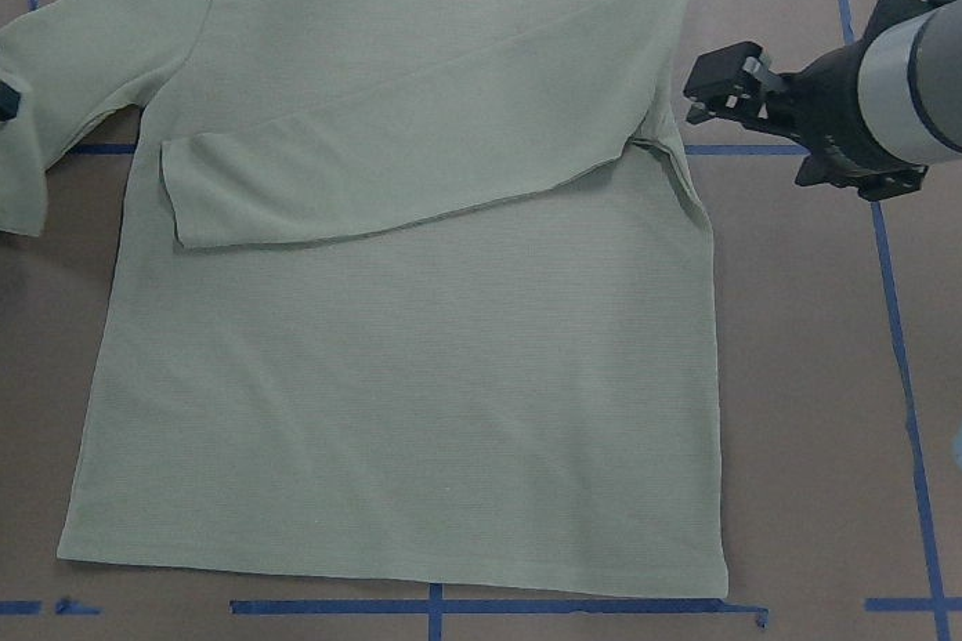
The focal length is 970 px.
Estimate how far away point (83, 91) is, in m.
0.913
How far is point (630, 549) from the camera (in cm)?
76.9
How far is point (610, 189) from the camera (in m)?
0.885
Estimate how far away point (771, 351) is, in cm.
83.2
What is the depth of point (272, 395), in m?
0.807
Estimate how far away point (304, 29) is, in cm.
93.7
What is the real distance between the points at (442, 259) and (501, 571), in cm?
26.8
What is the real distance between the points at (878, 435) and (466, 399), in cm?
34.5
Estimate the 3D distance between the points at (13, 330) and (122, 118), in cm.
21.8
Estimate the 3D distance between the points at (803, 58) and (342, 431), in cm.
56.5
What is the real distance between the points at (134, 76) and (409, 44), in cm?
26.0
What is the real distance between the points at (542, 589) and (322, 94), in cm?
48.4
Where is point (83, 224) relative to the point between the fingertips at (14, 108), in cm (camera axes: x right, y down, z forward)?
-1.7, 7.6, 17.1
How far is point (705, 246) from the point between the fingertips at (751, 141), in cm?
19.7
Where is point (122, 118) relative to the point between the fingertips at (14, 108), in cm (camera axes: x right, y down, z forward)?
0.5, -2.4, 20.5
